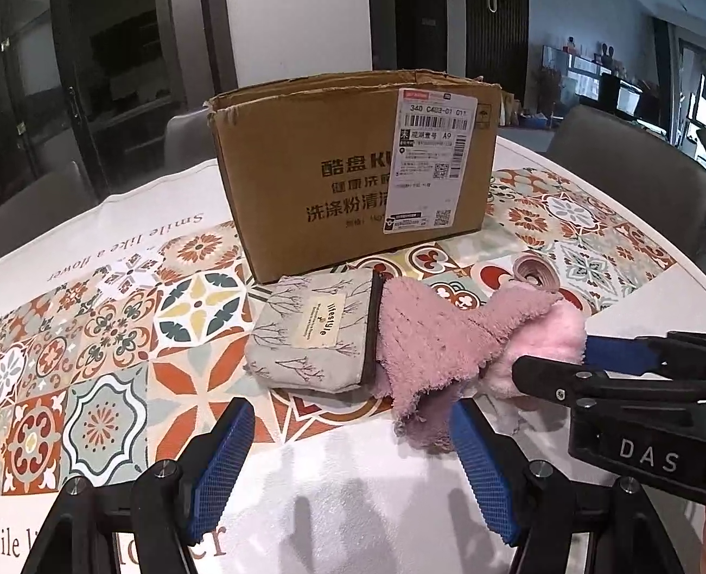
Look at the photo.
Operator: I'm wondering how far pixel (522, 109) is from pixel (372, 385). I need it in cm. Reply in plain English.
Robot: distance from pixel (372, 385) to pixel (522, 109) is roughly 289.2 cm
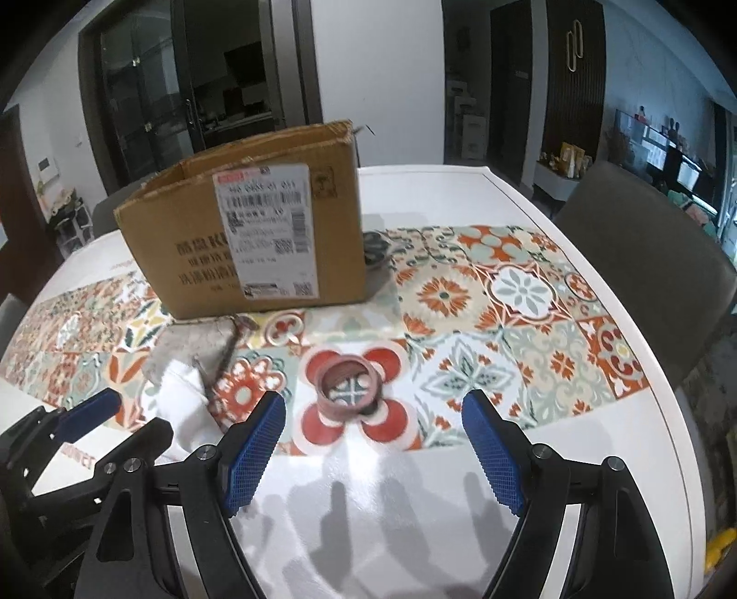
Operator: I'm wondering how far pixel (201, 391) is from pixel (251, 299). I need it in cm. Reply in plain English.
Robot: distance from pixel (251, 299) to pixel (201, 391) is roughly 10.3 cm
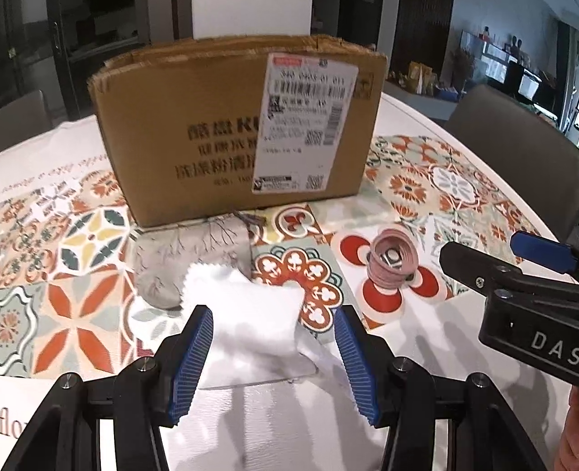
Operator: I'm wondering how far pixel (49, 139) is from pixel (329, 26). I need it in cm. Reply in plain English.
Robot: distance from pixel (329, 26) to pixel (49, 139) is roughly 352.5 cm
